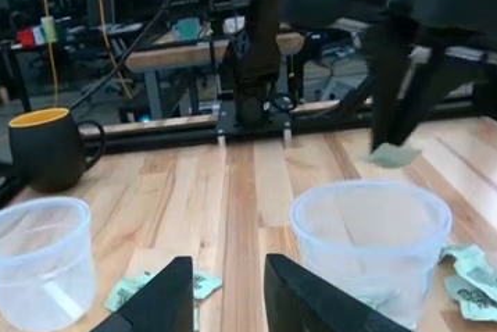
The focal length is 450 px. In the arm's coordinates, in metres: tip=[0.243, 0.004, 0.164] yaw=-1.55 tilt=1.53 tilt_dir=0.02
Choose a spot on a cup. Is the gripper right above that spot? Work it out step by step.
Cup: pixel (372, 225)
Spot straight below the gripper: below the picture
Offset right in the picture: about 0.109 m
Offset up in the picture: about 0.199 m
Picture right, in the arm's axes = (cos(yaw), sin(yaw)) = (cos(-1.55), sin(-1.55)) = (0.021, -1.000)
Picture up, in the arm's axes = (-sin(yaw), cos(yaw)) = (1.000, 0.021)
Move = offset right * picture right + offset up * picture up = 0.109 * (0.021, -1.000) + 0.199 * (1.000, 0.021) = (0.201, -0.105) m
New position = tip + move = (0.243, 0.004) + (0.201, -0.105) = (0.444, -0.101) m
Length of the move = sqrt(0.201^2 + (-0.105)^2) = 0.227 m
Lined up (within 0.02 m)? 0.227 >= 0.02, so no
